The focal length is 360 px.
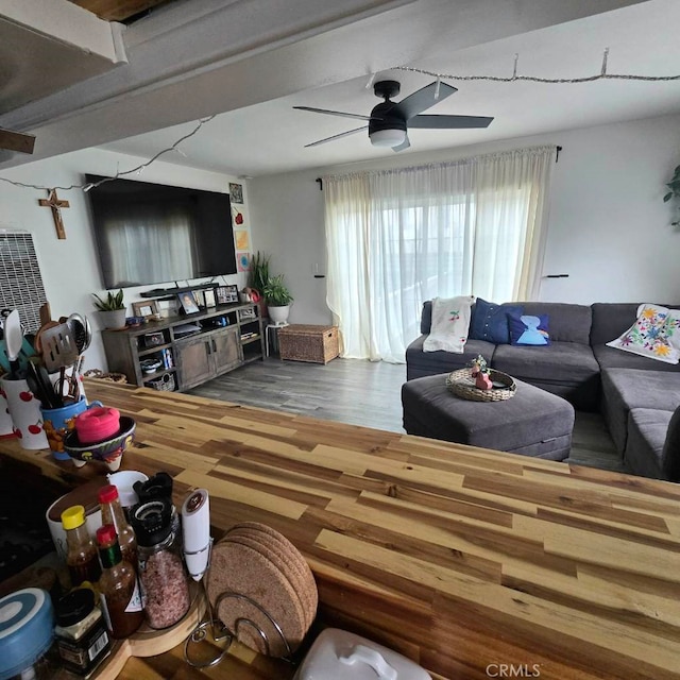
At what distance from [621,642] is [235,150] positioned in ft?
12.9

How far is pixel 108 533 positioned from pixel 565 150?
4274 millimetres

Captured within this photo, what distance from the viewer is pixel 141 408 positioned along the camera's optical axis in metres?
1.20

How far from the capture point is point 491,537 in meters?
0.62

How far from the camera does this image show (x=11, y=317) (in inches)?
37.4

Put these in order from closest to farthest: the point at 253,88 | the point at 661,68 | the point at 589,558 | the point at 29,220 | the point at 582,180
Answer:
1. the point at 589,558
2. the point at 253,88
3. the point at 661,68
4. the point at 29,220
5. the point at 582,180

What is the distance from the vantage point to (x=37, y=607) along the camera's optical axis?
1.65 feet

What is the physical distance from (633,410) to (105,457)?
254cm

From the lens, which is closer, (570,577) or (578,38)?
(570,577)

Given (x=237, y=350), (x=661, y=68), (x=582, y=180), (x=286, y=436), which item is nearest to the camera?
(x=286, y=436)

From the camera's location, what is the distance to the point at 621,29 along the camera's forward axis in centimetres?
165

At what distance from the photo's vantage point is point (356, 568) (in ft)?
1.87

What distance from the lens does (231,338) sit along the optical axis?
4.18 metres

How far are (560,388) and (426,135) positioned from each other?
8.09ft

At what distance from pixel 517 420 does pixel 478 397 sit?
235 millimetres

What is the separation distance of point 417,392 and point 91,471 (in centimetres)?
184

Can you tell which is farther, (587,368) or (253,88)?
(587,368)

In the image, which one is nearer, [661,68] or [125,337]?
[661,68]

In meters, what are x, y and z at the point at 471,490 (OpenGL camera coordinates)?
(0.27, -0.31, -0.74)

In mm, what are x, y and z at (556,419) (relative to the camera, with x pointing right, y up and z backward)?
(1220, -447, -2039)

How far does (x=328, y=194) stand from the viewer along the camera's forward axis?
4.36 meters

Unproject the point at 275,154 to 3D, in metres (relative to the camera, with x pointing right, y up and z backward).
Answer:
(-0.65, 1.87, -3.65)

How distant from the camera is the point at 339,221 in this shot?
439cm
